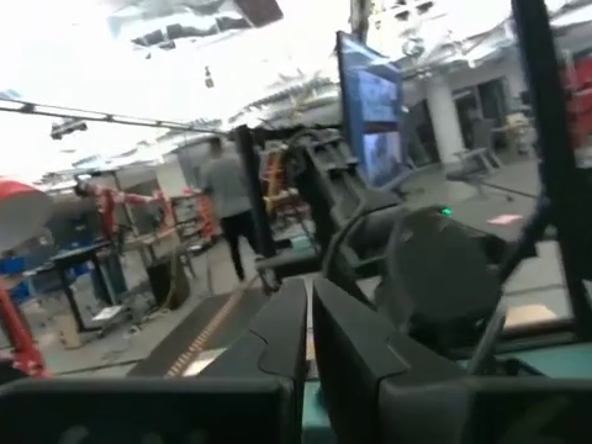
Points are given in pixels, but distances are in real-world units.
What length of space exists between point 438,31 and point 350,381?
523.3 cm

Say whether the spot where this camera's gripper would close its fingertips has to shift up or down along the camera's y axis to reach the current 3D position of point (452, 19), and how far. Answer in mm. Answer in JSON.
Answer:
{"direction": "up", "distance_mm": 2280}

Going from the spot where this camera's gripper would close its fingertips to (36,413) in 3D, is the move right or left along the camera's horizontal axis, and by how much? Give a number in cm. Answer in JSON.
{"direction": "left", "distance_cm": 2.6}

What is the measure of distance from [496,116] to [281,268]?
4.54 metres

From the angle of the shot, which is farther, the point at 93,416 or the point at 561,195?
the point at 561,195

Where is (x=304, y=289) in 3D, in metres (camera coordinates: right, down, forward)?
(0.002, 0.016, 0.096)

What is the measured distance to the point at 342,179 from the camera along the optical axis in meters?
0.51

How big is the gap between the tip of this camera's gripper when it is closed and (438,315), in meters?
0.18

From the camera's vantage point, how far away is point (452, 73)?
4.67 m

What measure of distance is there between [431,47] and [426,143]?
1069 millimetres

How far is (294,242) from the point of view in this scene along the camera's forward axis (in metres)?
1.13

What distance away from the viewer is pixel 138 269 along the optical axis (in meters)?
4.52

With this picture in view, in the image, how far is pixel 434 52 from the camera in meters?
4.61

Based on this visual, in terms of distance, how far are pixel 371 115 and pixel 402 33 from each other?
4142mm

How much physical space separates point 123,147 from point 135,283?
1630 millimetres

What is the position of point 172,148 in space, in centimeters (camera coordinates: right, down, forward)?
(-154.5, -91.1, 488.5)

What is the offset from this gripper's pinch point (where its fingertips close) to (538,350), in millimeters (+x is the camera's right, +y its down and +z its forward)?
(371, 180, 526)

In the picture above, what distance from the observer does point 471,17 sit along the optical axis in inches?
179.09

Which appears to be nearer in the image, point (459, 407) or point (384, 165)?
point (459, 407)

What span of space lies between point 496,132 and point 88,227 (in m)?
4.73

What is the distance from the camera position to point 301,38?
4.49 m

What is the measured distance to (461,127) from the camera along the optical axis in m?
4.75

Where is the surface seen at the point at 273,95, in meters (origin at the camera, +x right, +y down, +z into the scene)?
(-0.277, -1.487, 4.706)

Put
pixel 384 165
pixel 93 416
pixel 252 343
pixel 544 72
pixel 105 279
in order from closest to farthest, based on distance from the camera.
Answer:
pixel 93 416
pixel 252 343
pixel 544 72
pixel 384 165
pixel 105 279

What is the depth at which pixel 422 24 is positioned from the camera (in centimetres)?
454.4

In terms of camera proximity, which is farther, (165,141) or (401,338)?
(165,141)

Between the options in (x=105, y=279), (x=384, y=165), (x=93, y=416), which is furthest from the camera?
(x=105, y=279)
